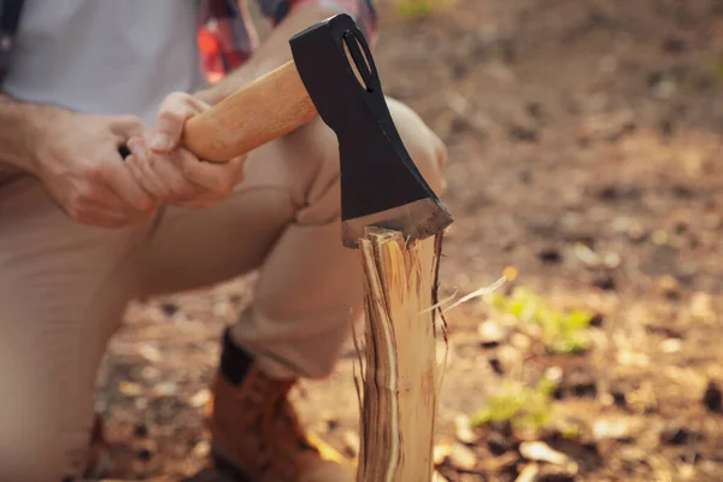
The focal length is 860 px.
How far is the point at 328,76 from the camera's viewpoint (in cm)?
135

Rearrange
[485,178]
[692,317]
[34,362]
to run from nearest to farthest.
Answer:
1. [34,362]
2. [692,317]
3. [485,178]

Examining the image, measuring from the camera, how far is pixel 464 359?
281 cm

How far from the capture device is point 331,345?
2.17 meters

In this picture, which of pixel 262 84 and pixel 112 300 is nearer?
pixel 262 84

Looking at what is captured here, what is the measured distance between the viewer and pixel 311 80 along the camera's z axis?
53.9 inches

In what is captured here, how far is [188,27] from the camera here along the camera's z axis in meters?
2.21

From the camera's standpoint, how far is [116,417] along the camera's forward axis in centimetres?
264

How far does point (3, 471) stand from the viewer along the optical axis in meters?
1.85

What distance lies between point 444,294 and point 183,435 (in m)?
1.15

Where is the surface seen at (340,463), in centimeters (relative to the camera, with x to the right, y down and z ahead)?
(-5, 57, 221)

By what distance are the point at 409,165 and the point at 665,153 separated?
10.6 ft

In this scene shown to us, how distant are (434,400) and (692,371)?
4.57 ft

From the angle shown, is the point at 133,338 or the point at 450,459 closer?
the point at 450,459

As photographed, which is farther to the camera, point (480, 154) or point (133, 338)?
point (480, 154)

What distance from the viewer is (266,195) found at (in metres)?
2.04

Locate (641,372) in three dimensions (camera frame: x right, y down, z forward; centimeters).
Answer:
(86, 41, 264)

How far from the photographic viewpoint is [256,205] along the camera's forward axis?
205 cm

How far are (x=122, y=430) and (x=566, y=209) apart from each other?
217 cm

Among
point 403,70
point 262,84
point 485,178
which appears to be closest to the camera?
point 262,84

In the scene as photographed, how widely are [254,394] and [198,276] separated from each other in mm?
335

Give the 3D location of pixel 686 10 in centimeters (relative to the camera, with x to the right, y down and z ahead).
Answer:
(214, -152, 566)

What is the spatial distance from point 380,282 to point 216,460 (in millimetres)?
1115
